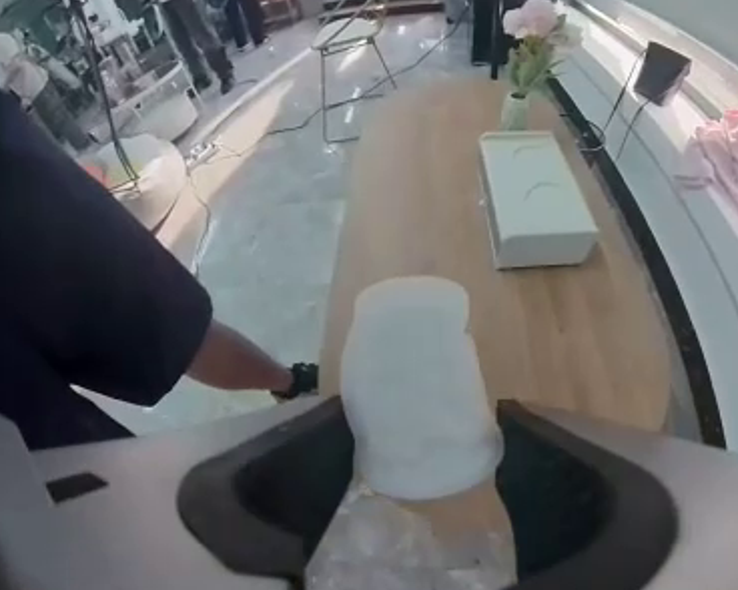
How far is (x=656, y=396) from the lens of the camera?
29.2 cm

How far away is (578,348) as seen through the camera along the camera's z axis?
0.35 m

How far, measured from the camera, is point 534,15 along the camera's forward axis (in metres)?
0.30

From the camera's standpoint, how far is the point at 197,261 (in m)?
1.25

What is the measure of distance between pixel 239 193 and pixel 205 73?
6.231 feet

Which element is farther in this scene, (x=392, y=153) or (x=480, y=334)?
(x=392, y=153)

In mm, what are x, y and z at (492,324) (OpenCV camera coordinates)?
(171, 44, 403)

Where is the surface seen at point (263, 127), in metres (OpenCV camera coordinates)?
(-0.677, -0.991, 1.670)

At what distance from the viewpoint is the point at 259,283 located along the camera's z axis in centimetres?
111.6

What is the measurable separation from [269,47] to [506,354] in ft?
11.98

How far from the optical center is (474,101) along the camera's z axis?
662 mm

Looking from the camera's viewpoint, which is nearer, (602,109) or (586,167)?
(586,167)

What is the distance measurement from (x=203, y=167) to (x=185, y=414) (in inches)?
52.14

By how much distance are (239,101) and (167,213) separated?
43.94 inches

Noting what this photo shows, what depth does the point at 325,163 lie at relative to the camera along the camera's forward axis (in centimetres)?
135.9

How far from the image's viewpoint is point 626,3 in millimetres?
621

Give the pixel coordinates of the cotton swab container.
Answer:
(418, 386)

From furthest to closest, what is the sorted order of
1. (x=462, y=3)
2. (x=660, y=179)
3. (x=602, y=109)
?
(x=462, y=3) → (x=602, y=109) → (x=660, y=179)
